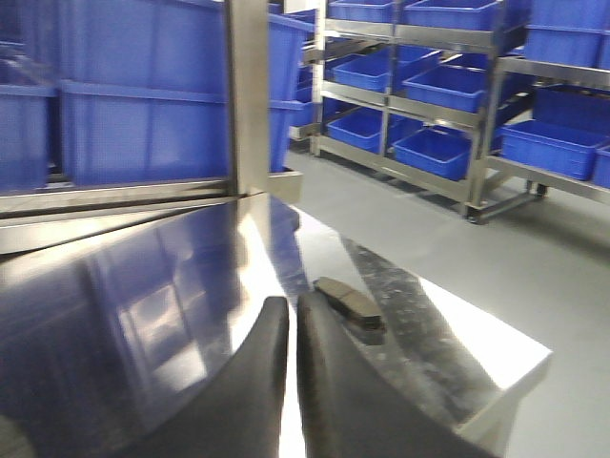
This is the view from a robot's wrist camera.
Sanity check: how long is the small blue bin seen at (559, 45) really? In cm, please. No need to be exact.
29
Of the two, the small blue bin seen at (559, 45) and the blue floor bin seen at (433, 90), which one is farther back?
blue floor bin
